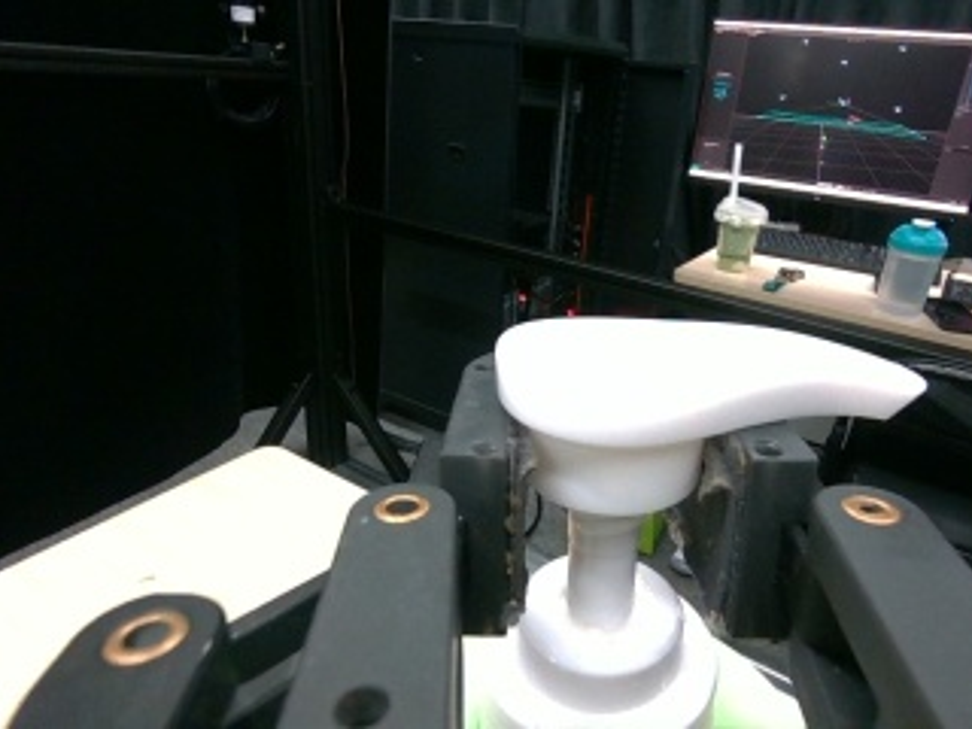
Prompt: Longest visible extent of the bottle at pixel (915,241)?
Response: 161 millimeters

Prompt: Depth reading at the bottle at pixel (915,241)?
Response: 1077 millimeters

